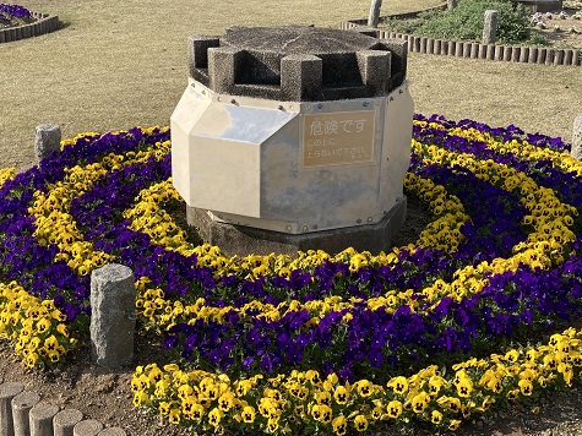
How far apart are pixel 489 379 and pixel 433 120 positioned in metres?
4.77

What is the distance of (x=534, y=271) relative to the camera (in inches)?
201

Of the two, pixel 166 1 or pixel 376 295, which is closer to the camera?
pixel 376 295

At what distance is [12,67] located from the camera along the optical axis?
40.8 feet

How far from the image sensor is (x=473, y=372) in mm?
4235

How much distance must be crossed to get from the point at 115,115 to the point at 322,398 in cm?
661

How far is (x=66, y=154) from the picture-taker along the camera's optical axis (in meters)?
7.17

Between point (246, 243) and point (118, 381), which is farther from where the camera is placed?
point (246, 243)

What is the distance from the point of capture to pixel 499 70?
40.9 ft

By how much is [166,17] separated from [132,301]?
13755 mm

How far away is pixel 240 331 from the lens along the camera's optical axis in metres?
4.52

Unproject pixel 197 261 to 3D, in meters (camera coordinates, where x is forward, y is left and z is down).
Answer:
(5.24, 0.60, 0.28)

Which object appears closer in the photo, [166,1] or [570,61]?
[570,61]

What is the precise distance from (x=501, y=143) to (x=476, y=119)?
202cm

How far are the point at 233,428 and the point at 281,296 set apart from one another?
1.14 m

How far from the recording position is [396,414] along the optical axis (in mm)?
3918

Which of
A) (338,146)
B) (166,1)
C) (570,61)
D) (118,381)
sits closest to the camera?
(118,381)

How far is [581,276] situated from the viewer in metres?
5.11

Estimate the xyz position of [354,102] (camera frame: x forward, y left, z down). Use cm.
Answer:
(509, -41, -74)

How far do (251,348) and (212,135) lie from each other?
1.50 metres

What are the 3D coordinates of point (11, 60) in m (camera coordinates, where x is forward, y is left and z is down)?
(12.95, 4.49, -2.54)

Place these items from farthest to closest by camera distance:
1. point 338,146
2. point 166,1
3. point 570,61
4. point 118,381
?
point 166,1
point 570,61
point 338,146
point 118,381

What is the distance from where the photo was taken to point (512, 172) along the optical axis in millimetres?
6873
